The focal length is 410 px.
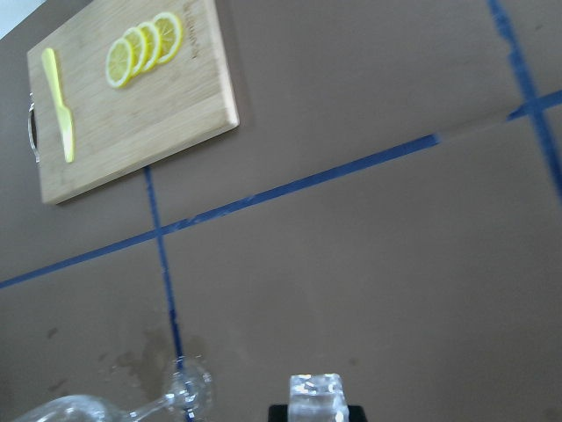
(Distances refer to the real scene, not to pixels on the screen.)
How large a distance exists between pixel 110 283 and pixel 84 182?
0.428ft

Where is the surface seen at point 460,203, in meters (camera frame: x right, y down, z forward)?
(0.146, -0.005, 0.331)

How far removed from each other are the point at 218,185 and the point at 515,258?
0.940ft

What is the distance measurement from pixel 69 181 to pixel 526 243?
0.510 m

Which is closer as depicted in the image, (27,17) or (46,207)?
(46,207)

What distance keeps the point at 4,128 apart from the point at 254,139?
17.63 inches

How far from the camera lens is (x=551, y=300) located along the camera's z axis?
298mm

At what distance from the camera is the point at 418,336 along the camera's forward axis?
0.337m

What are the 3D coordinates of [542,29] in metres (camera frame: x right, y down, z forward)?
(0.203, -0.140, 0.314)

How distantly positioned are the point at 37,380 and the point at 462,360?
0.536 meters

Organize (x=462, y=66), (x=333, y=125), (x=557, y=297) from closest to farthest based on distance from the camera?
(x=557, y=297), (x=462, y=66), (x=333, y=125)

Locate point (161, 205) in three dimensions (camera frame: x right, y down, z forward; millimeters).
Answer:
(-140, -5, 472)

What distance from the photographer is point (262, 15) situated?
43.5 centimetres

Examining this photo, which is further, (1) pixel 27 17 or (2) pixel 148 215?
(1) pixel 27 17

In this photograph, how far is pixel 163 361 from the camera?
0.452 meters

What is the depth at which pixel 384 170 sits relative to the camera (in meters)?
0.360

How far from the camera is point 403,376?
34.0cm

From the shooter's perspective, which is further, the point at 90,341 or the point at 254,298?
the point at 90,341

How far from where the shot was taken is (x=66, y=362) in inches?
20.59

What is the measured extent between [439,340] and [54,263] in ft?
1.601

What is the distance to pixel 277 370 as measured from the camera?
39.1cm

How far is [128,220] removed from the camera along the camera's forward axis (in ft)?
1.617

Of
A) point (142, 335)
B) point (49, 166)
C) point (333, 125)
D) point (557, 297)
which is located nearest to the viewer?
point (557, 297)
